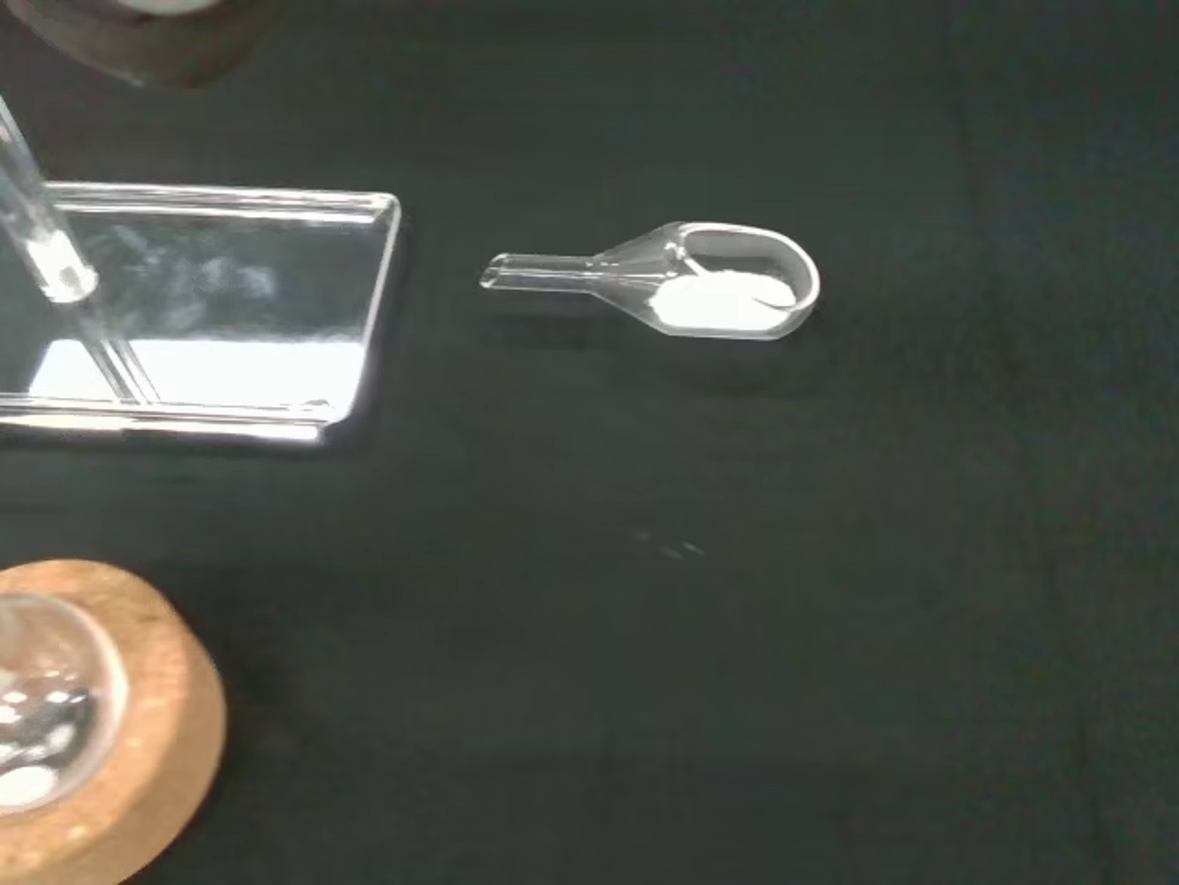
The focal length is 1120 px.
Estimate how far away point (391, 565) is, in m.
0.316
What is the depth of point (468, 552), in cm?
31.7
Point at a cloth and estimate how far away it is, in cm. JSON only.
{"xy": [829, 609], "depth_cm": 30.4}
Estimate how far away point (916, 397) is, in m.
0.342
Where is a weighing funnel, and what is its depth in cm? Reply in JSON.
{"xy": [634, 281], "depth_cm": 35.6}
